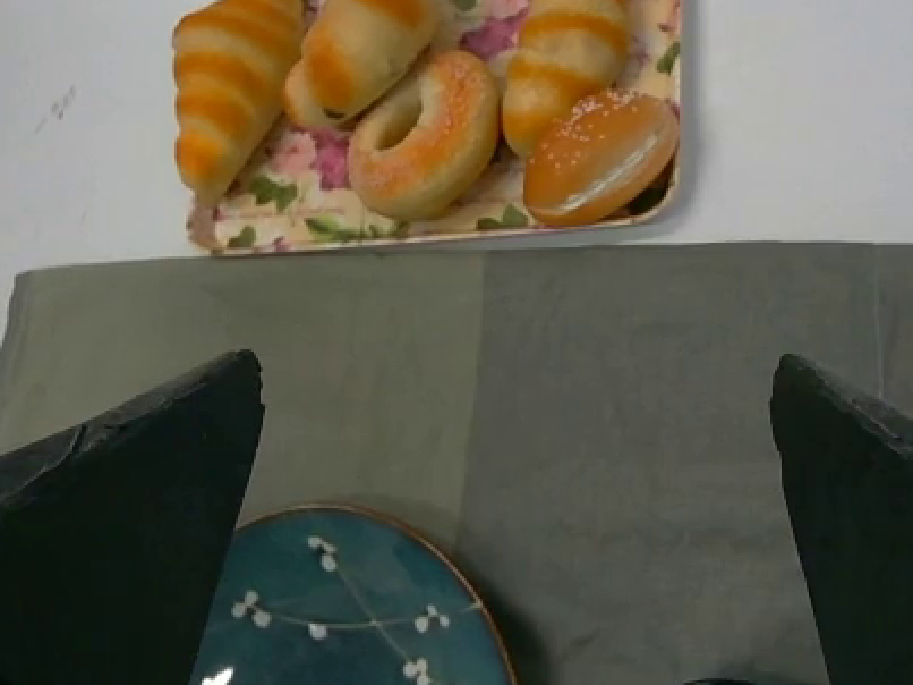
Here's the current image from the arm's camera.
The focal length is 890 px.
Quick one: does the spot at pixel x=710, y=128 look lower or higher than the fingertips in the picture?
Higher.
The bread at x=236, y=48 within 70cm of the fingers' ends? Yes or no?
Yes.
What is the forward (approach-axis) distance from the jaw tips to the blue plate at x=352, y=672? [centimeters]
About 3.6cm.
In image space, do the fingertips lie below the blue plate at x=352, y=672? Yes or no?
No.
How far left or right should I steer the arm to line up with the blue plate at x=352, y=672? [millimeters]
Left: 84mm.
